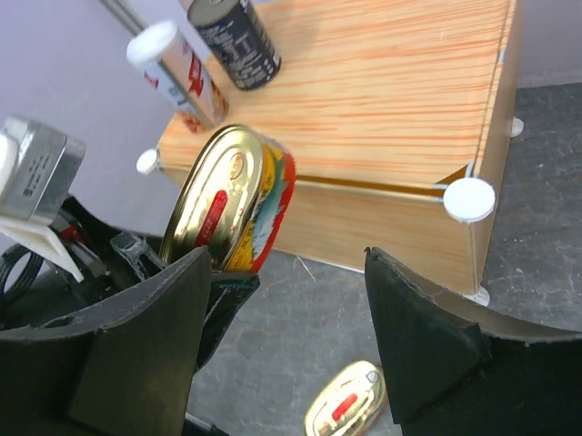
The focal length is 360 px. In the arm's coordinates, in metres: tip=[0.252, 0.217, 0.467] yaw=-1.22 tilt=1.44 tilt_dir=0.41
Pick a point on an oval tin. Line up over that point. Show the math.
Oval tin: pixel (237, 190)
Where the gripper would land: (377, 328)
Error right in the image ≈ -0.062 m
Error up in the image ≈ 0.082 m
Image right, in the arm's axes = (cos(yaw), sin(yaw)) = (cos(-1.22), sin(-1.22)) = (0.344, -0.939)
Image up, in the arm's axes = (-sin(yaw), cos(yaw)) = (0.939, 0.344)
Move = error right × image right + error up × image up = -0.062 × (0.344, -0.939) + 0.082 × (0.939, 0.344) = (0.056, 0.086) m
Goal = tip + move = (0.252, 0.217) + (0.056, 0.086) = (0.308, 0.303) m
Length of the move = √(0.056² + 0.086²) = 0.103 m
Lined up before the move (within 0.02 m)? 0.103 ≥ 0.02, so no
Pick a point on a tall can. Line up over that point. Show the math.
Tall can: pixel (158, 52)
Where the gripper would land: (377, 328)
Error right in the image ≈ -0.164 m
Error up in the image ≈ 0.283 m
Image right, in the arm's axes = (cos(yaw), sin(yaw)) = (cos(-1.22), sin(-1.22)) = (0.344, -0.939)
Image up, in the arm's axes = (-sin(yaw), cos(yaw)) = (0.939, 0.344)
Move = error right × image right + error up × image up = -0.164 × (0.344, -0.939) + 0.283 × (0.939, 0.344) = (0.209, 0.251) m
Goal = tip + move = (0.252, 0.217) + (0.209, 0.251) = (0.461, 0.468) m
Length of the move = √(0.209² + 0.251²) = 0.327 m
Lined up before the move (within 0.02 m)? 0.327 ≥ 0.02, so no
